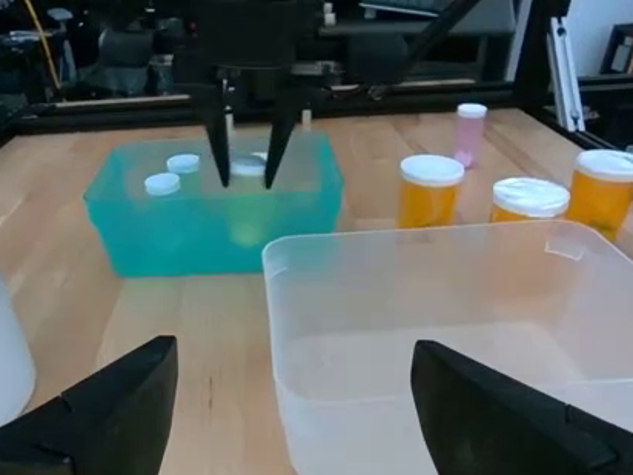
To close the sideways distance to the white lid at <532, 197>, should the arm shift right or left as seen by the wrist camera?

right

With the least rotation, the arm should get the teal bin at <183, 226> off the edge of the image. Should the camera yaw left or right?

right

